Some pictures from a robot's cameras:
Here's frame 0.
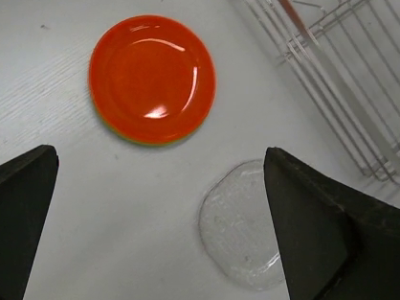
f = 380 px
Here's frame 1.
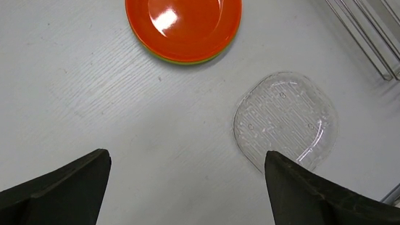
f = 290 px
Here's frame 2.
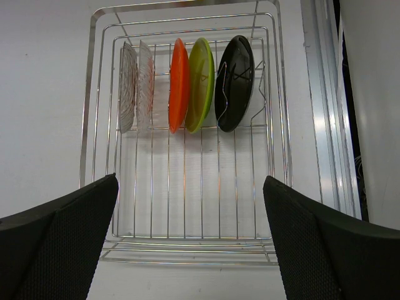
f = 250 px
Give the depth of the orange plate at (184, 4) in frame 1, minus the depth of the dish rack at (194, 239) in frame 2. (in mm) -60 millimeters
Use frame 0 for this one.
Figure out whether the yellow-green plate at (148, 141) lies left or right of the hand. left
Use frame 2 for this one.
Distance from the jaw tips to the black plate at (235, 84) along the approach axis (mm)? 239 millimeters
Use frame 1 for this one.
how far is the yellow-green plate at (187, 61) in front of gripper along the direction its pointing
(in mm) 216 millimeters
